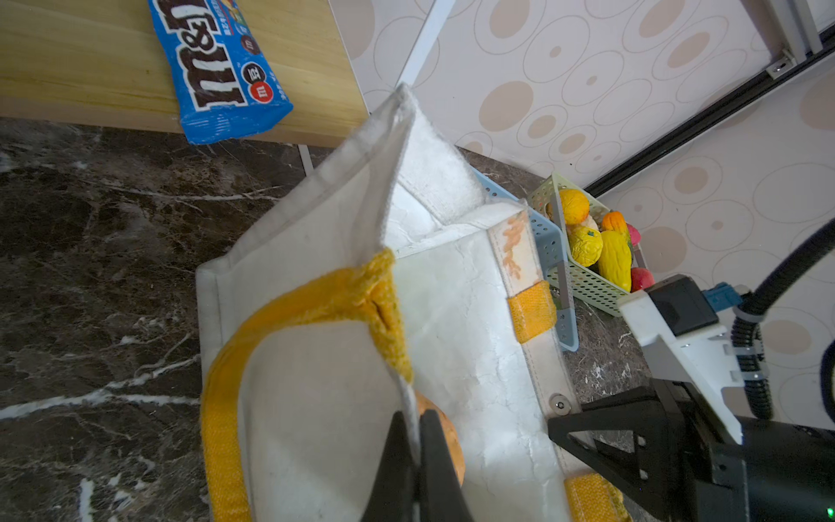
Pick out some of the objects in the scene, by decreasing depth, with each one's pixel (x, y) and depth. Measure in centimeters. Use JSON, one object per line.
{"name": "yellow toy fruit", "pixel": [614, 221], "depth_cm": 61.7}
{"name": "yellow toy fruit", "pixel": [614, 262], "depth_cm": 57.9}
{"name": "yellow toy fruit", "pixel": [576, 206], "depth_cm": 57.5}
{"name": "green plastic basket", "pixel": [587, 286], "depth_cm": 56.3}
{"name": "yellow toy fruit", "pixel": [586, 243], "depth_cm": 55.7}
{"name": "blue plastic basket", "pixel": [551, 243], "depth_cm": 51.3}
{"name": "blue M&M's candy bag", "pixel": [225, 88], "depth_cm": 17.2}

